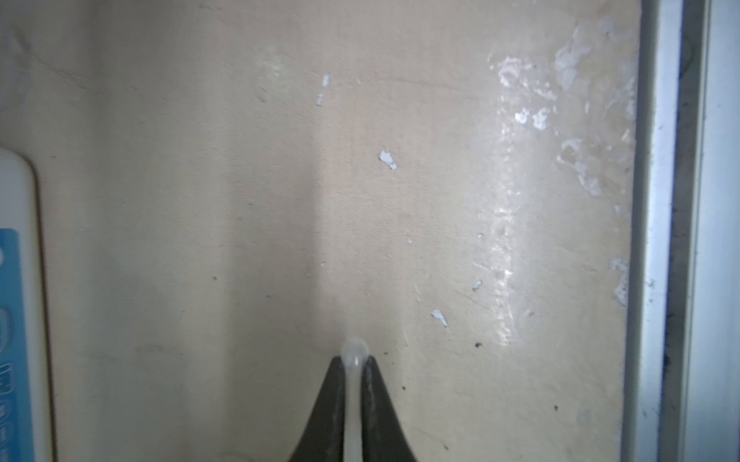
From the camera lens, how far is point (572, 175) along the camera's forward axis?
119 mm

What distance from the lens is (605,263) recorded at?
4.67 inches

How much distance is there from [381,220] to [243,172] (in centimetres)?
8.3

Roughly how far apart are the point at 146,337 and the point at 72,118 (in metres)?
0.143

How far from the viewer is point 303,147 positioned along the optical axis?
0.465 feet

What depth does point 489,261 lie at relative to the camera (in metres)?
0.127

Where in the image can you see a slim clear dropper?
(354,349)

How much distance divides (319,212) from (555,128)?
4.73 inches

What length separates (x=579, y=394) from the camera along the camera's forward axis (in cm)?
12.3

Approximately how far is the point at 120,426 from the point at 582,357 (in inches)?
11.03

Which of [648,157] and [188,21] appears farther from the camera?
[188,21]

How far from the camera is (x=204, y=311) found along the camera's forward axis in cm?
15.9

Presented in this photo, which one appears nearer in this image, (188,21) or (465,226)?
(465,226)

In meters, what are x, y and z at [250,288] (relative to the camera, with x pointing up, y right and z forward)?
(-0.036, -0.062, 0.152)

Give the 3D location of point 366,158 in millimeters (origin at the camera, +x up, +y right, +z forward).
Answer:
(31, 6, 136)

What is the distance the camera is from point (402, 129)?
132 mm

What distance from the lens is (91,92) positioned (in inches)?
6.51

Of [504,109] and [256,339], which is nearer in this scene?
[504,109]
